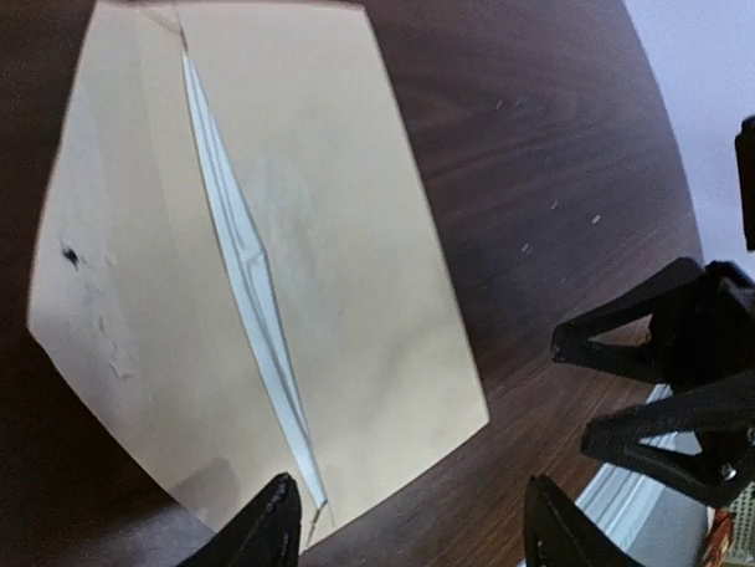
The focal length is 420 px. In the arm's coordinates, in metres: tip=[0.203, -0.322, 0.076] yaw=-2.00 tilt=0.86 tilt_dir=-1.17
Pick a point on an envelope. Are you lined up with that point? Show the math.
Envelope: pixel (244, 305)
Spot straight below the gripper: (304, 446)
Error right in the picture ≈ -0.024 m
Error up in the picture ≈ 0.051 m
Picture right, in the arm's axes = (cos(yaw), sin(yaw)) = (cos(-2.00), sin(-2.00)) = (-0.416, -0.909)
Picture up, in the arm's axes = (-sin(yaw), cos(yaw)) = (0.909, -0.416)
Move = error right * picture right + error up * picture up = -0.024 * (-0.416, -0.909) + 0.051 * (0.909, -0.416) = (0.056, 0.001) m
New position = tip + move = (0.203, -0.322) + (0.056, 0.001) = (0.259, -0.321) m
Length of the move = sqrt(0.056^2 + 0.001^2) = 0.056 m
Lined up (within 0.02 m)? 0.056 >= 0.02, so no
